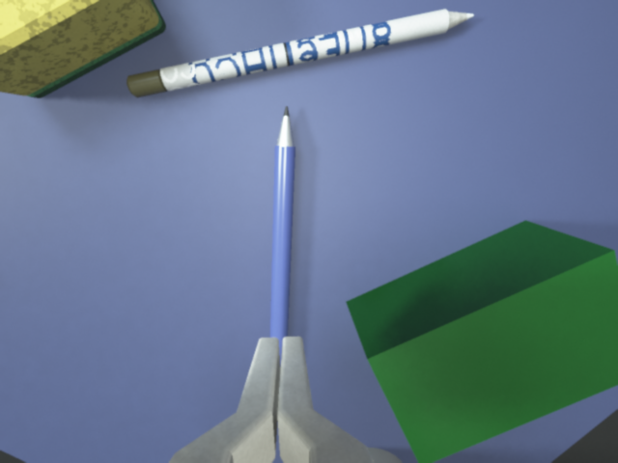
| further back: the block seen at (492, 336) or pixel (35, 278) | pixel (35, 278) |
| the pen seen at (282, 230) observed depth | 13.3 cm |
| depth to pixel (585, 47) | 13.0 cm |
